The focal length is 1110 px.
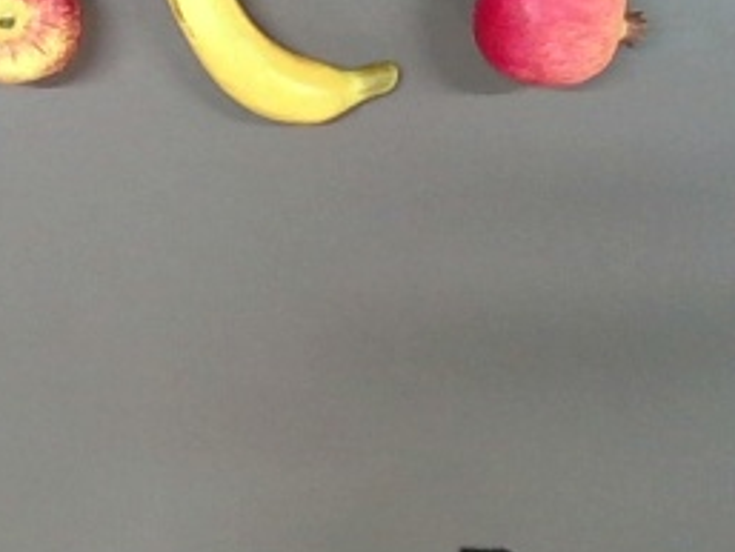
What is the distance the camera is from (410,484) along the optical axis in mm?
692

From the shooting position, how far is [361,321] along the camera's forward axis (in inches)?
26.31

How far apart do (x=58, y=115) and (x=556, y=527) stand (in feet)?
1.271

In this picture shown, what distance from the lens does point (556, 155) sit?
0.657 meters

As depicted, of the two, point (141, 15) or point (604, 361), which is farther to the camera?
point (604, 361)

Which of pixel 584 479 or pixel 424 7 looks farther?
pixel 584 479

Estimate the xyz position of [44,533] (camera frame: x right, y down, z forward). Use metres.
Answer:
(-0.201, 0.160, 0.680)

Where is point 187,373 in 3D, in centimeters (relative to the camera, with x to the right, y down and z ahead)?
(-10.9, 5.8, 66.6)

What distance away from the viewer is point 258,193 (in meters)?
0.647

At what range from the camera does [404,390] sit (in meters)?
0.680

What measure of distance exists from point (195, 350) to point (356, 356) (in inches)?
3.76

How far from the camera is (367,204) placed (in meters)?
0.654

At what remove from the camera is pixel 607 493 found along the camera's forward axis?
2.308 feet

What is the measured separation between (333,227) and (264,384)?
0.341 ft

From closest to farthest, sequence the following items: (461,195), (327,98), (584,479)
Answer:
(327,98)
(461,195)
(584,479)

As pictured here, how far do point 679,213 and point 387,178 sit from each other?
0.552 ft

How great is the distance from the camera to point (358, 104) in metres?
0.640
